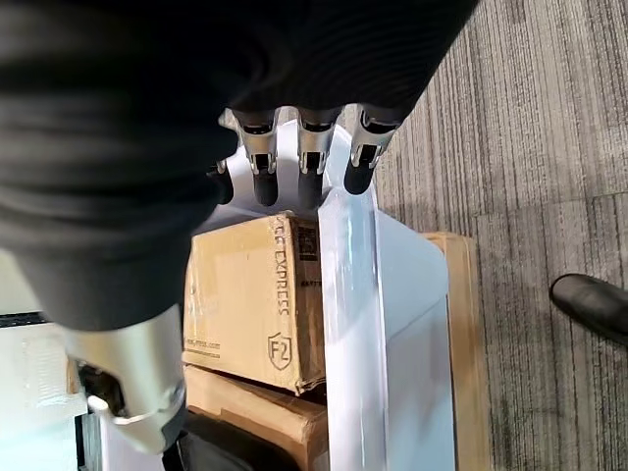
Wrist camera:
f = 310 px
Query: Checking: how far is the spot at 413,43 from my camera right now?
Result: It's roughly 6.3 centimeters from the lens.
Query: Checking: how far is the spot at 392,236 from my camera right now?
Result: It's roughly 27.2 centimeters from the lens.
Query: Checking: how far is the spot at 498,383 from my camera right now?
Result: It's roughly 50.4 centimeters from the lens.
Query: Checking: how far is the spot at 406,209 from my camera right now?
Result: It's roughly 58.5 centimeters from the lens.
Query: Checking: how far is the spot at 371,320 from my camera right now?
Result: It's roughly 17.1 centimeters from the lens.
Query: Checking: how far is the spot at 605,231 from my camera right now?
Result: It's roughly 42.8 centimeters from the lens.
